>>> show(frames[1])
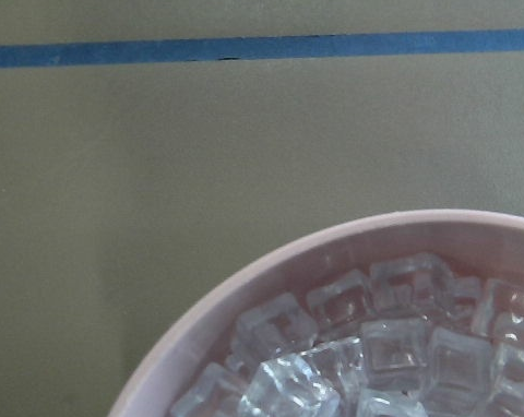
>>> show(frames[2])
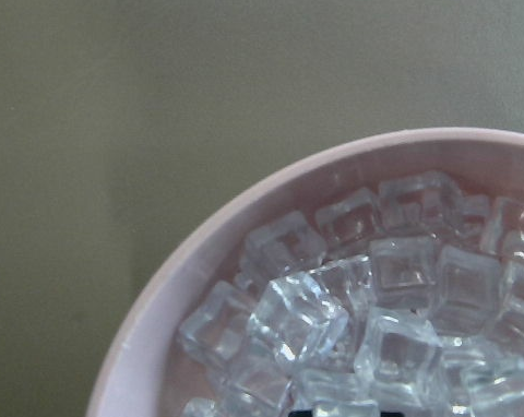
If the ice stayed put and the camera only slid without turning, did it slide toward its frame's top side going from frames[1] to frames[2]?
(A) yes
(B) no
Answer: (B) no
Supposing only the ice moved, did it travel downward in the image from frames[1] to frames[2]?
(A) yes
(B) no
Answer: (B) no
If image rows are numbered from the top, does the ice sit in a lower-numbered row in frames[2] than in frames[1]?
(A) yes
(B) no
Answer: (A) yes
